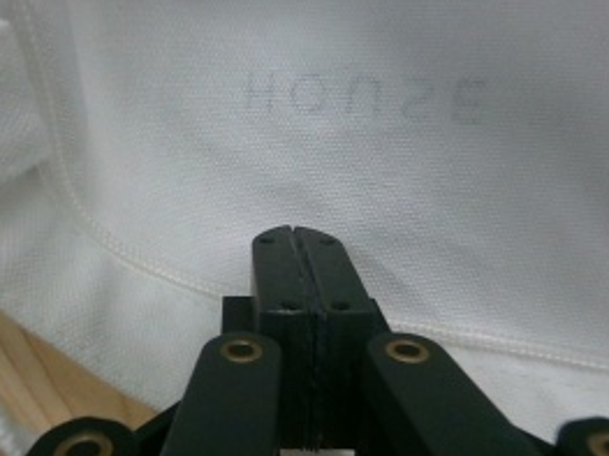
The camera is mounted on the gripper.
How far is the spot at (x=399, y=190) from the tote bag at (x=408, y=135) (mm)? No need to be exact. 11
